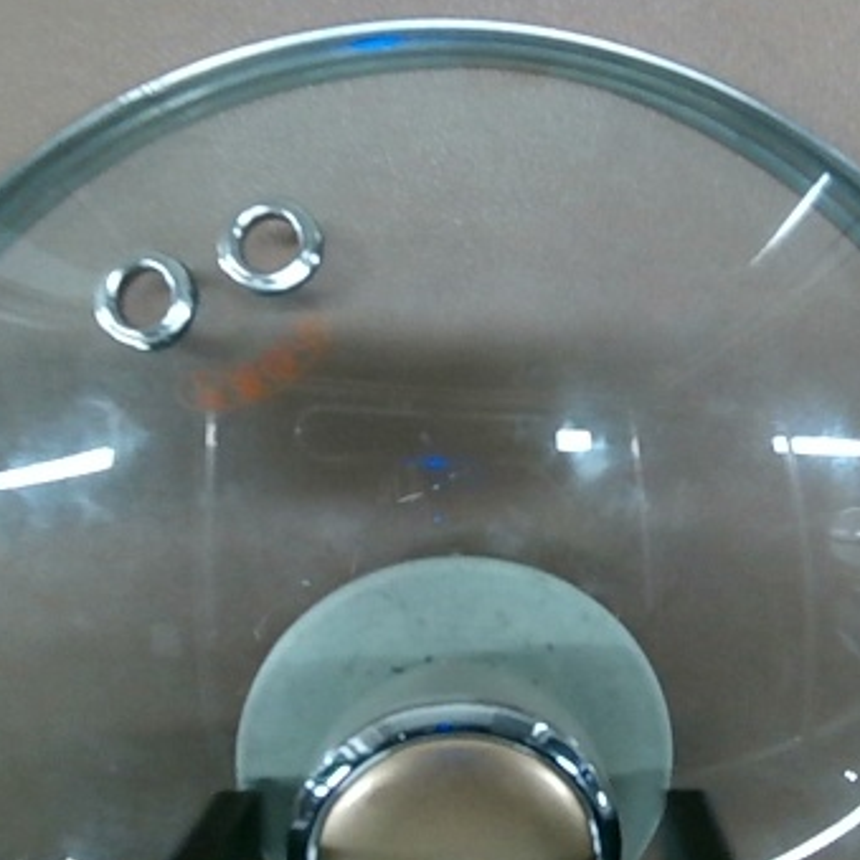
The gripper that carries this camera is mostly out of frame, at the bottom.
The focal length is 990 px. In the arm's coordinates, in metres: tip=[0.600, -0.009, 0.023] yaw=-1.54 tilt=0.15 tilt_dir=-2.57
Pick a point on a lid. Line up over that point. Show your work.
Lid: pixel (348, 305)
Where the gripper would land: (461, 834)
Gap right in the picture ≈ -0.016 m
Gap up in the picture ≈ 0.087 m
Picture right, in the arm's axes = (cos(yaw), sin(yaw)) = (cos(-1.54), sin(-1.54)) = (0.031, -1.000)
Picture up, in the arm's axes = (-sin(yaw), cos(yaw)) = (1.000, 0.031)
Move = gap right * picture right + gap up * picture up = -0.016 * (0.031, -1.000) + 0.087 * (1.000, 0.031) = (0.087, 0.019) m
Goal = tip + move = (0.600, -0.009) + (0.087, 0.019) = (0.687, 0.010) m
Length of the move = sqrt(0.087^2 + 0.019^2) = 0.089 m
Lined up before the move (within 0.02 m)? 0.089 >= 0.02, so no
